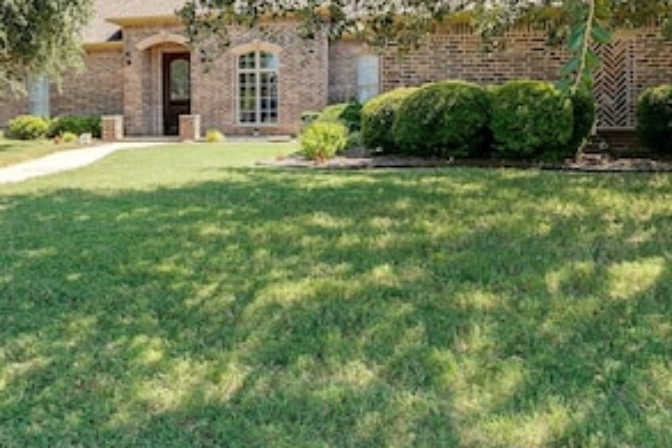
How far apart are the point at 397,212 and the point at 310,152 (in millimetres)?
5132

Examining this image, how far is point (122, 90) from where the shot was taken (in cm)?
2166

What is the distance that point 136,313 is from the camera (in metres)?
4.33

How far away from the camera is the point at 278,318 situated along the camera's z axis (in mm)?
4317

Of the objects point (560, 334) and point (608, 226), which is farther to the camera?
point (608, 226)

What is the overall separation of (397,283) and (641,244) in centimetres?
229

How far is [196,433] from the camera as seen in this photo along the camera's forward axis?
3.00 meters

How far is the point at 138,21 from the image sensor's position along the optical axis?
2026 cm

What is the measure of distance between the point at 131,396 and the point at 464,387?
1.47 metres

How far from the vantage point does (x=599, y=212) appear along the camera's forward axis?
7.64 metres

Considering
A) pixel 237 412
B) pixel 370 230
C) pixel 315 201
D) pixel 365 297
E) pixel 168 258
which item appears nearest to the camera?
pixel 237 412

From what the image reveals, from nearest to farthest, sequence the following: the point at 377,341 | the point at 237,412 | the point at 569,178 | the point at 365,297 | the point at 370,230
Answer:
the point at 237,412 → the point at 377,341 → the point at 365,297 → the point at 370,230 → the point at 569,178

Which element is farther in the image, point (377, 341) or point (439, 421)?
point (377, 341)

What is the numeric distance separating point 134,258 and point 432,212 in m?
3.18

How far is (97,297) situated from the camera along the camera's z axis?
181 inches

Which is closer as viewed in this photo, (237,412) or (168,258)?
(237,412)

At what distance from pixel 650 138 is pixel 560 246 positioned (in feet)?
27.3

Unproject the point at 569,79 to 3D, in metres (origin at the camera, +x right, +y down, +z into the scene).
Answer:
(0.60, -0.38, 2.01)

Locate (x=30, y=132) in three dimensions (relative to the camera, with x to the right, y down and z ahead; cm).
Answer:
(-909, -267, 2063)

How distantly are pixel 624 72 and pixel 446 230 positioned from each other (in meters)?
10.7

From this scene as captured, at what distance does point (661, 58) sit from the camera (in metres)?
15.4

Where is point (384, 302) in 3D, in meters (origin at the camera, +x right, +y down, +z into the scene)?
(0.26, 0.45, 4.66)

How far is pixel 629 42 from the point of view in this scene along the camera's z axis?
1557 cm
